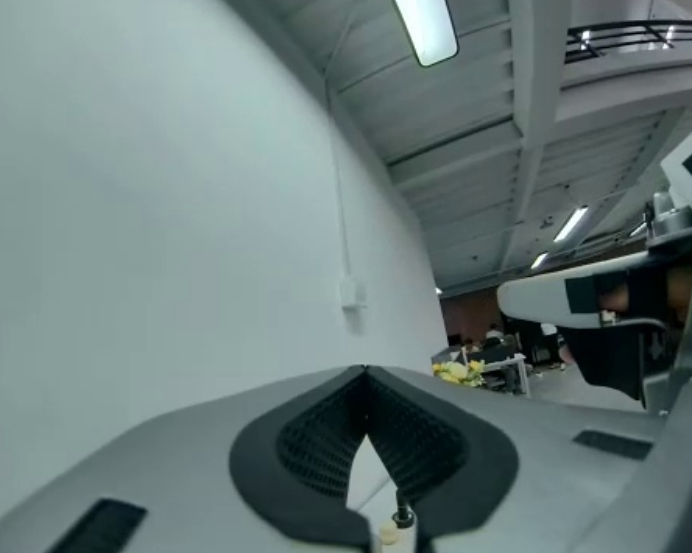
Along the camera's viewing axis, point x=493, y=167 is 172.6 cm out.
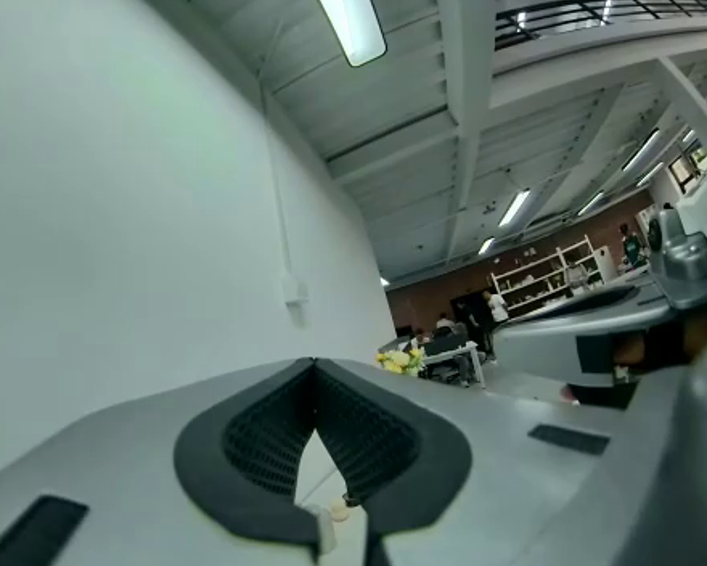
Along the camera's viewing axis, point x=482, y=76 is 116.8 cm out.
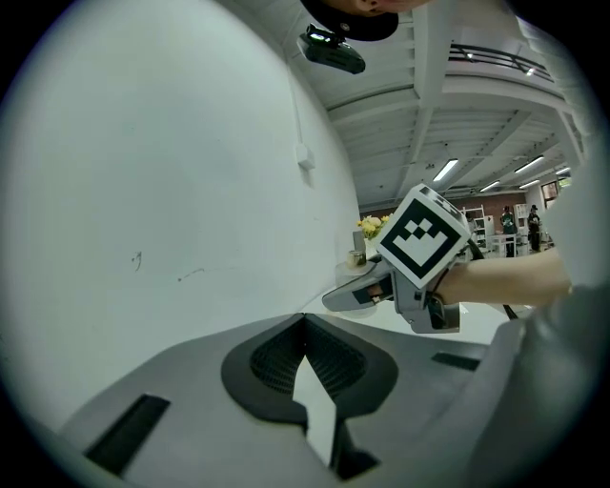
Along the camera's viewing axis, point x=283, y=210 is 41.8 cm out.
